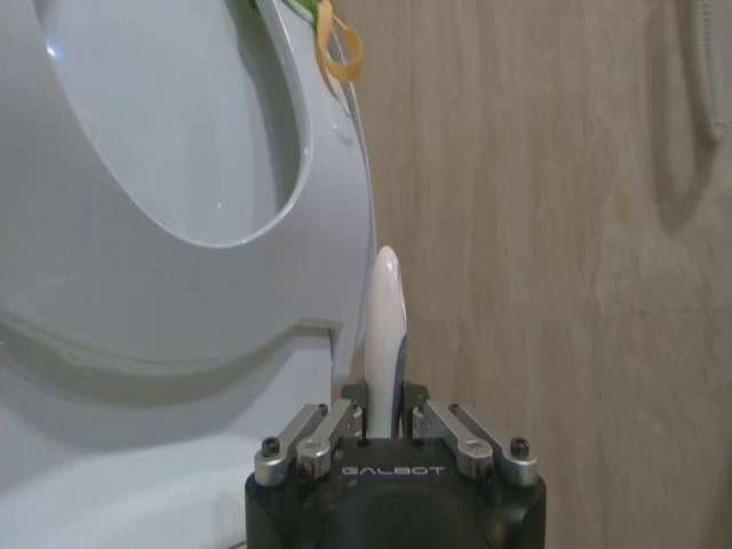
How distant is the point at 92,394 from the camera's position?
235 mm

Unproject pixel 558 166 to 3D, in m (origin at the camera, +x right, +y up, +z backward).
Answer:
(0.304, 0.134, -0.588)

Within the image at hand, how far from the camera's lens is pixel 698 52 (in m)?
0.48

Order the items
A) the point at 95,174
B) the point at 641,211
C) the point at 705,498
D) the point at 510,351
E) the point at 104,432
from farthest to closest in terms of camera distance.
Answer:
the point at 510,351 → the point at 641,211 → the point at 705,498 → the point at 104,432 → the point at 95,174

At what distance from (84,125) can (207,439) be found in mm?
188

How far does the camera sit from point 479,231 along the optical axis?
658 mm

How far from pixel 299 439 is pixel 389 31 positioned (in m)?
0.84

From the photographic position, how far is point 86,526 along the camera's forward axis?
214mm

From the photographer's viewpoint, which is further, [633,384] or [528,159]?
[528,159]

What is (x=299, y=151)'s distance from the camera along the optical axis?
0.38 metres

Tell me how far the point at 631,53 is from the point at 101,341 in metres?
0.70

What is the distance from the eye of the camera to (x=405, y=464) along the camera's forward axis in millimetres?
127

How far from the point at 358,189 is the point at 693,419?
0.47m

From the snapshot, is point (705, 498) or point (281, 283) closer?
point (281, 283)

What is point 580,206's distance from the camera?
56.2 centimetres

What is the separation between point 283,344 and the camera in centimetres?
34.8

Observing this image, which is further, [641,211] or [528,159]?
[528,159]

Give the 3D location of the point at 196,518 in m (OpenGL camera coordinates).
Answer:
(-0.116, -0.122, -0.249)

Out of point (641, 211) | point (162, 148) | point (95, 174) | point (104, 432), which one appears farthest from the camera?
point (641, 211)

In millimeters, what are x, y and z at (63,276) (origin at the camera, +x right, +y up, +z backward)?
(-172, 1, -208)

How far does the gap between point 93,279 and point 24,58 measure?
0.09m

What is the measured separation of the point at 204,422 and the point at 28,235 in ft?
0.50

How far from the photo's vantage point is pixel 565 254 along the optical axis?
56.9cm
